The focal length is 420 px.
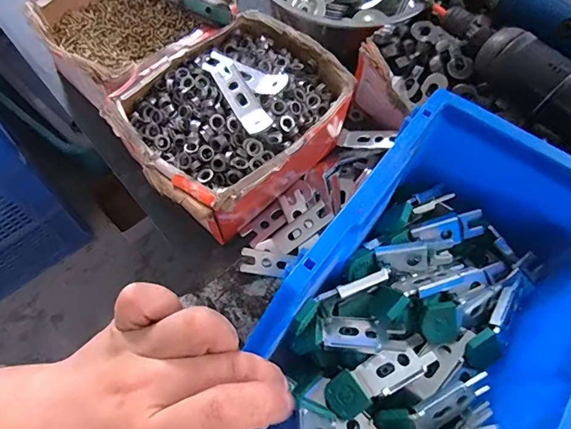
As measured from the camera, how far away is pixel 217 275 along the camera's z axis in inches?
13.09

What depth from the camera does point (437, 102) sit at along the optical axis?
28.2 centimetres

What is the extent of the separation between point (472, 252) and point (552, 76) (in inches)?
5.31

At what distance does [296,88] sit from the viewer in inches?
13.42

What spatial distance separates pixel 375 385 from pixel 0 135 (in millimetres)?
636

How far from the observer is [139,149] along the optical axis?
296 mm

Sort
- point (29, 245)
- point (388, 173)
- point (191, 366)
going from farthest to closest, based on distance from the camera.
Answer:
point (29, 245), point (388, 173), point (191, 366)

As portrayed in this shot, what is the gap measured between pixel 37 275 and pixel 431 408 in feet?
2.938

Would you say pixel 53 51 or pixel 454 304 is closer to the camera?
pixel 454 304

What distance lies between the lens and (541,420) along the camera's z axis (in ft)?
0.693

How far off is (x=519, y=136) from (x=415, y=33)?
0.148 m

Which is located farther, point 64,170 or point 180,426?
point 64,170

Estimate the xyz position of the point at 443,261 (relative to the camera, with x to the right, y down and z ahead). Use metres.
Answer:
(0.110, 0.033, 0.296)

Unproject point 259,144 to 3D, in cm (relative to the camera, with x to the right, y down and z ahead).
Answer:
(-2.0, -5.3, 31.1)

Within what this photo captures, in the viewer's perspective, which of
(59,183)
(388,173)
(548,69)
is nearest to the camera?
(388,173)

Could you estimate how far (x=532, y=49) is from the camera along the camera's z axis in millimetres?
298

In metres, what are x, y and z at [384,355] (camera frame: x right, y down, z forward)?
(0.063, 0.091, 0.273)

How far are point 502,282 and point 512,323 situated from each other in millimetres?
28

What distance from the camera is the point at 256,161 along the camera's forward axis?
0.307m

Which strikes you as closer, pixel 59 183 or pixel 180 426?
pixel 180 426

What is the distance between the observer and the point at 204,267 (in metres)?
0.340

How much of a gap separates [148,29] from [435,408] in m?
0.413

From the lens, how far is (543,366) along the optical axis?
9.32 inches
